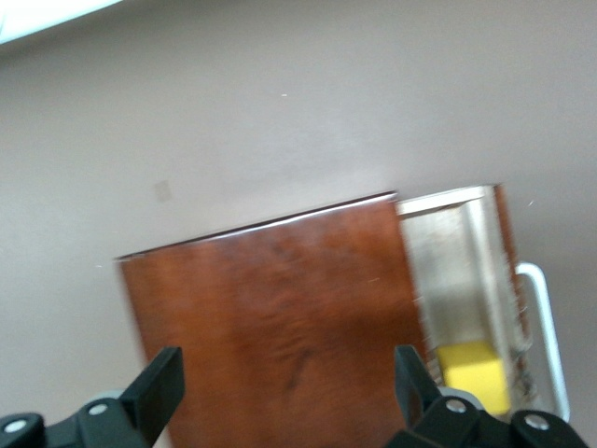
(1) Please report the distance between the lens and the block at (475, 372). Give it in cm.
Solution: 33.7 cm.
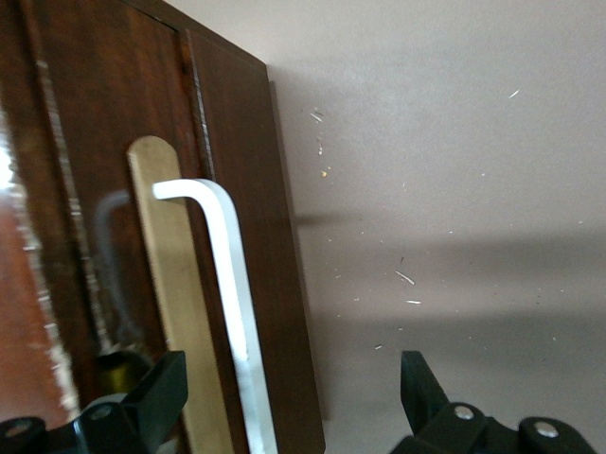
(2) Please report the distance between the lens and point (485, 325). Give it in cm.
Solution: 27.5 cm.
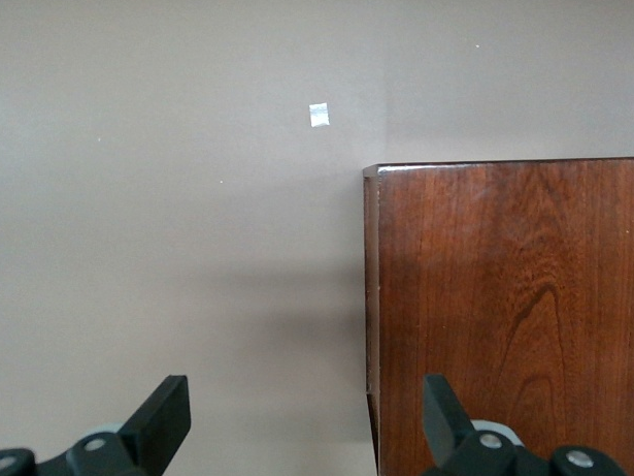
(3) Please report the distance between the lens and point (572, 66). Give it in cm.
Solution: 52.5 cm.
